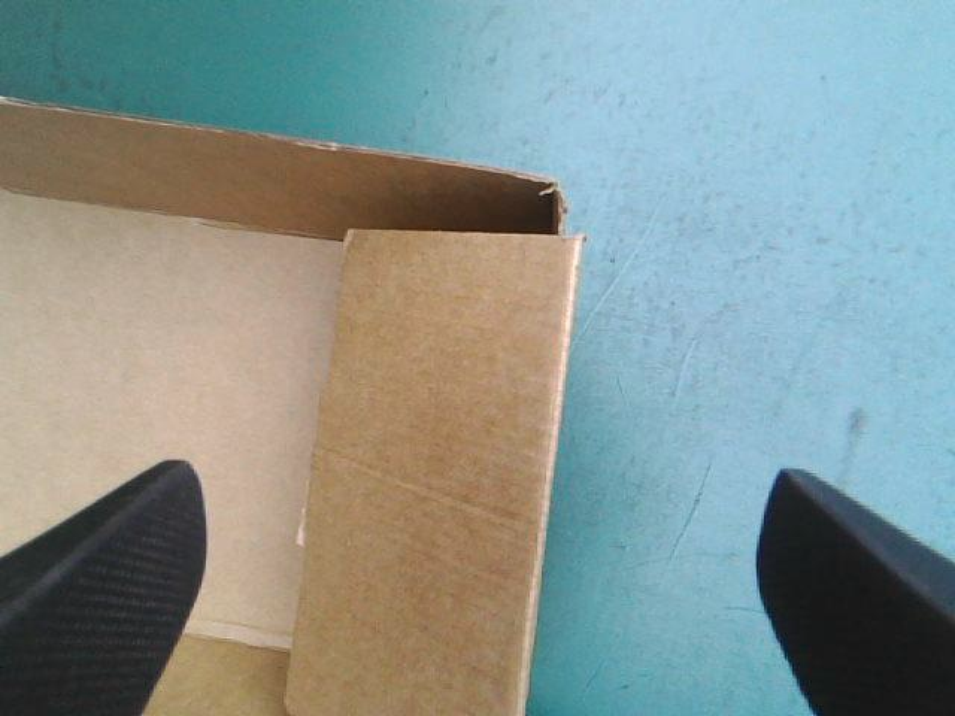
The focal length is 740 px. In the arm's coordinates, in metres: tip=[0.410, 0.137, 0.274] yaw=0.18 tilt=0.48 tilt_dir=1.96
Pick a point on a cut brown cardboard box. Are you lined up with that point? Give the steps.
Cut brown cardboard box: at (206, 284)
Going straight down, the gripper lands at: (512, 469)
Gap right in the picture ≈ -0.144 m
Gap up in the picture ≈ 0.070 m
Picture right, in the arm's axes = (cos(yaw), sin(yaw)) = (cos(0.18), sin(0.18)) = (0.984, 0.179)
Picture up, in the arm's axes = (-sin(yaw), cos(yaw)) = (-0.179, 0.984)
Move = gap right * picture right + gap up * picture up = -0.144 * (0.984, 0.179) + 0.070 * (-0.179, 0.984) = (-0.154, 0.043) m
Target = tip + move = (0.410, 0.137) + (-0.154, 0.043) = (0.256, 0.180) m
Distance to move = sqrt((-0.154)^2 + 0.043^2) = 0.160 m
Lined up (within 0.02 m)? 0.160 >= 0.02, so no
